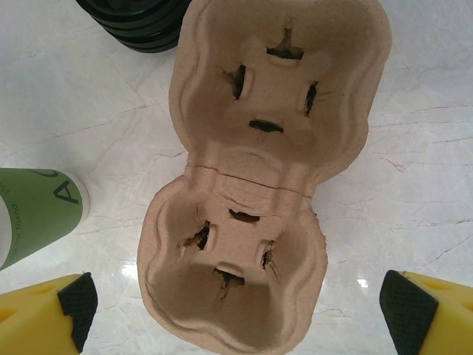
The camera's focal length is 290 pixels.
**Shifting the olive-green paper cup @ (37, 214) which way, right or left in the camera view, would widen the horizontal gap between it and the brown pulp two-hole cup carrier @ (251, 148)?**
left

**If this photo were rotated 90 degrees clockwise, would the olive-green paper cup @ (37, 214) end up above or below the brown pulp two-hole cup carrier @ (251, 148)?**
above

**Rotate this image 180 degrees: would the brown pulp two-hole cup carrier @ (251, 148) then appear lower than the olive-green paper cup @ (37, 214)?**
yes

